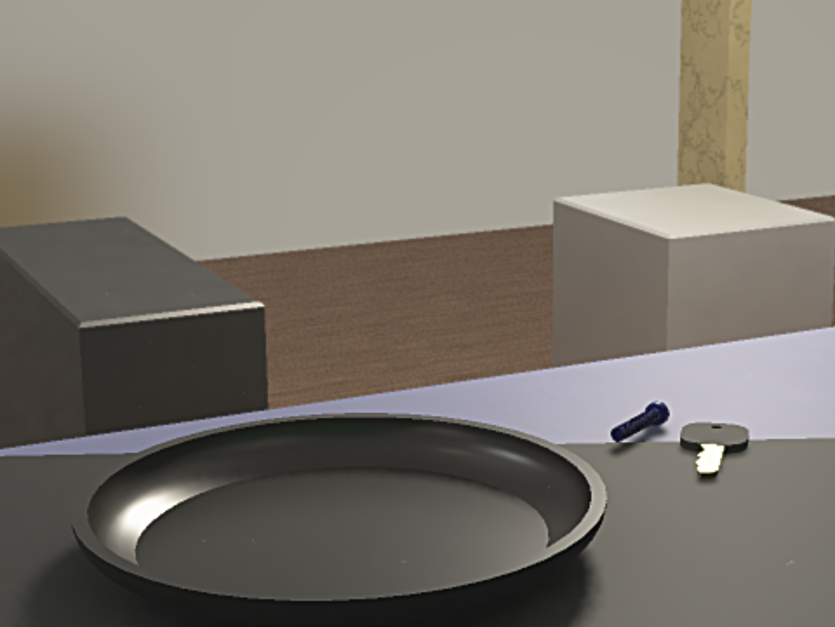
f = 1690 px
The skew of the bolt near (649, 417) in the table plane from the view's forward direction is 36 degrees.
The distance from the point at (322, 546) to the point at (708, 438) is 172 millimeters.
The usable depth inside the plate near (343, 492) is 14 millimeters.
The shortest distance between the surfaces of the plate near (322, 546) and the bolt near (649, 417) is 53 millimeters.
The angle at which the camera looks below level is 14 degrees.
